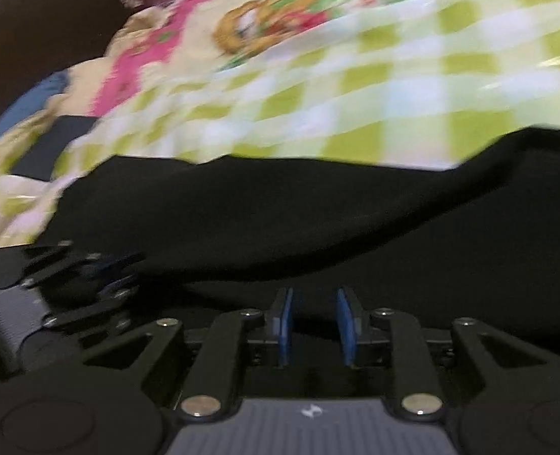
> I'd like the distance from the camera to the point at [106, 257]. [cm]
Approx. 28.4 centimetres
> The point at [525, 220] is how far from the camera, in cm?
Approx. 18.3 centimetres
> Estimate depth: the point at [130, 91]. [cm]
Approx. 78.4 centimetres
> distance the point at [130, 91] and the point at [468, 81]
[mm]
Approx. 742 millimetres
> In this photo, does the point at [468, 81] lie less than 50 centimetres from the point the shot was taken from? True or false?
True
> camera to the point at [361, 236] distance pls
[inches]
Approx. 9.2 inches
